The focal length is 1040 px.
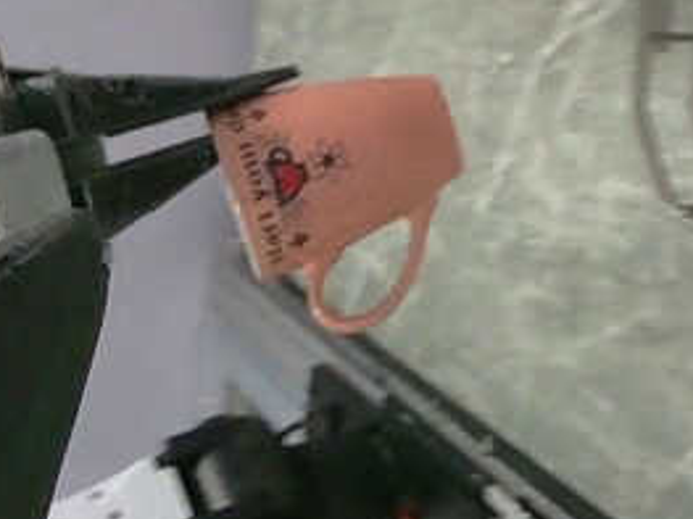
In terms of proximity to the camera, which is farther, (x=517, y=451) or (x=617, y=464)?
(x=517, y=451)

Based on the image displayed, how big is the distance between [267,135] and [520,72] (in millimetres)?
222

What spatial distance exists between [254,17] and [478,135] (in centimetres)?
31.6

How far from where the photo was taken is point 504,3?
1.824 ft

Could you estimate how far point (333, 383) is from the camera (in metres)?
0.748

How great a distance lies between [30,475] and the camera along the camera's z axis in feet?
0.421

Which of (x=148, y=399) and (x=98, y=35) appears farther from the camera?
(x=148, y=399)

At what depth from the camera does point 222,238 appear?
3.005 ft

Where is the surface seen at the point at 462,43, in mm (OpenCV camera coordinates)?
(67, -126, 592)

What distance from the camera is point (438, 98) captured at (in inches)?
15.50

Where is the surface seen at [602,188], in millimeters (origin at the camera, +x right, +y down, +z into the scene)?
(128, -35, 509)

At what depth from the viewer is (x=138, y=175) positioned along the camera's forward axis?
1.208ft

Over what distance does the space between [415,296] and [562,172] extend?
163mm

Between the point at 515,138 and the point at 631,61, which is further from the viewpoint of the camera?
the point at 515,138

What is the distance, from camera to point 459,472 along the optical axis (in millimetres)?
630

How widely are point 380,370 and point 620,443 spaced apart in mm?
219

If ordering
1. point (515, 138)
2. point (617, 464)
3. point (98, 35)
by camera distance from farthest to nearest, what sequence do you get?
1. point (98, 35)
2. point (515, 138)
3. point (617, 464)

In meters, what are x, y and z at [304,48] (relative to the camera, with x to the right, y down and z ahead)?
(-0.031, -0.155, 0.755)

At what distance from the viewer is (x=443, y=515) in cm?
64.6

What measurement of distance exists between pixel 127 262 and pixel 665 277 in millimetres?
523

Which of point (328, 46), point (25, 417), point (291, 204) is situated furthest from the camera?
point (328, 46)

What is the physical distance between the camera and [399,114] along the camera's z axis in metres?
0.386
